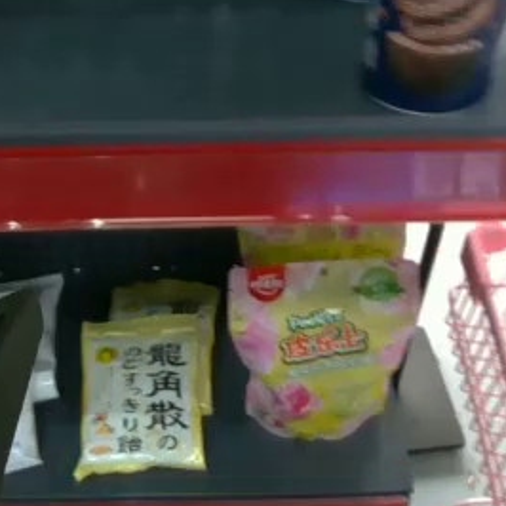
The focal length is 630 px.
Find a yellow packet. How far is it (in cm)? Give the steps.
Pixel: (141, 427)
Edges: (85, 399), (197, 394)
Size in pixels = √((197 − 85)² + (399 − 394)²) = 112 px
Actual size ≈ 12.2 cm
Distance from the camera = focal length × actual size ÷ size in pixels = 630 × 12.2 ÷ 112 = 68.6 cm
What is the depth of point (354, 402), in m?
0.64
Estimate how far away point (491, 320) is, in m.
0.50
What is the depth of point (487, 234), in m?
0.56
